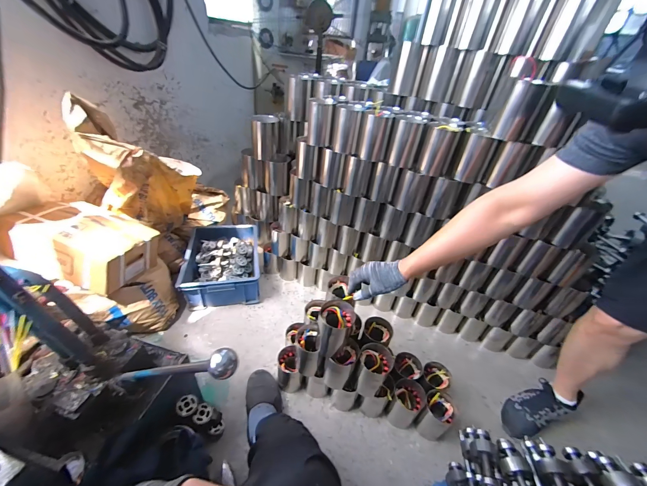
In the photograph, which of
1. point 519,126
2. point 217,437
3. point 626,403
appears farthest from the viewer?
point 626,403

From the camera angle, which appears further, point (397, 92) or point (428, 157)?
point (397, 92)

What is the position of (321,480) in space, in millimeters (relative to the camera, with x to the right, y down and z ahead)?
(-3, 299, 346)

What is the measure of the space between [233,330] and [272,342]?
151mm

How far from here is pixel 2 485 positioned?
34.9 centimetres

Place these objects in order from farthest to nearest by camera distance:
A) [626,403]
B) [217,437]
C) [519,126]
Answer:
1. [626,403]
2. [217,437]
3. [519,126]

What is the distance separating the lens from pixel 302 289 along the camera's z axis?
1255 millimetres

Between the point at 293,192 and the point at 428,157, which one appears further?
the point at 293,192

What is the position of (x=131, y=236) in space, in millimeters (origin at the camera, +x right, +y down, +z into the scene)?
(-646, -23, 924)

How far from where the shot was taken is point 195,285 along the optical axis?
103.2 centimetres

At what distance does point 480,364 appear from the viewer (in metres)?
1.062

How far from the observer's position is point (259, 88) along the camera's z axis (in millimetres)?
2043

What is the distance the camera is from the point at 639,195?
41.94 inches

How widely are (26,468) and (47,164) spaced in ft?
3.249

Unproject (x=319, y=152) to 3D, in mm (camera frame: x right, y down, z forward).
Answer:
(-15, -309, 944)

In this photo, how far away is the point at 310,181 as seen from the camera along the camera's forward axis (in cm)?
102.1

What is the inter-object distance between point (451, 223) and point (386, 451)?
2.169 ft

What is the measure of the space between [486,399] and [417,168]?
817 millimetres

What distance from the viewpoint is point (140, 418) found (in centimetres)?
56.7

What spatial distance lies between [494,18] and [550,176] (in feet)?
2.061

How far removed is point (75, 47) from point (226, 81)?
901 mm

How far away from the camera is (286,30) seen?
192.7 centimetres

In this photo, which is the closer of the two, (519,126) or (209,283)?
(519,126)
